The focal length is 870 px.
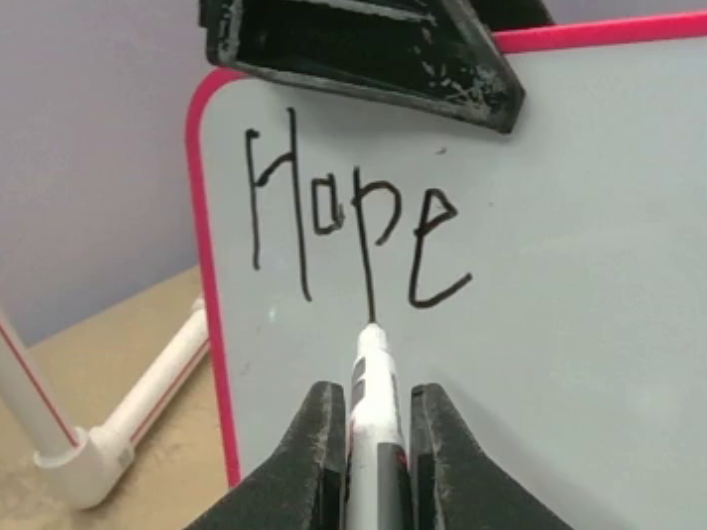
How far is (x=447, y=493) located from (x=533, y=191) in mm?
142

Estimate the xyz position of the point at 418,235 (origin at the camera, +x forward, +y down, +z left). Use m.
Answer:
(0.252, -0.008, -0.019)

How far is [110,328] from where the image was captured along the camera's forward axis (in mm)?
715

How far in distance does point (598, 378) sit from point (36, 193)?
1.902 feet

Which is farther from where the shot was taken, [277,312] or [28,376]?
[28,376]

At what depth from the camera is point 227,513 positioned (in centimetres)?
10.4

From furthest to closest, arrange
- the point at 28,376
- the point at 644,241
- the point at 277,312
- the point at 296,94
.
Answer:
the point at 28,376, the point at 277,312, the point at 296,94, the point at 644,241

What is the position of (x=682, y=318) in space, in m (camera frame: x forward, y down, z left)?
(0.210, 0.013, -0.082)

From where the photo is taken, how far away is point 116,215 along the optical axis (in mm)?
738

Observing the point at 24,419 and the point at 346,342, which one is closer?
the point at 346,342

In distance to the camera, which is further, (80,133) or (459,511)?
(80,133)

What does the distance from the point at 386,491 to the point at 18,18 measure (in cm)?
62.5

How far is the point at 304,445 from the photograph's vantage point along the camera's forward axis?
0.125 meters

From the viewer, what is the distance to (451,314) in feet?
0.827

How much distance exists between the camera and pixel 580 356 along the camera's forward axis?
0.229m

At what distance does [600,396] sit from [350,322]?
8.5 cm

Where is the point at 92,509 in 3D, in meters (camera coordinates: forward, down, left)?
(0.536, 0.152, 0.162)

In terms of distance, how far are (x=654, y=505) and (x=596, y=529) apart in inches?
0.81

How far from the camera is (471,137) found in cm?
23.6

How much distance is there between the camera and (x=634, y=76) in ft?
0.680

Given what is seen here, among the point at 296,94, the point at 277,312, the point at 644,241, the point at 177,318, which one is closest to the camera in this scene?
the point at 644,241

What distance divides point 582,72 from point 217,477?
387 millimetres

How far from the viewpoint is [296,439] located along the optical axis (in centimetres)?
12.9
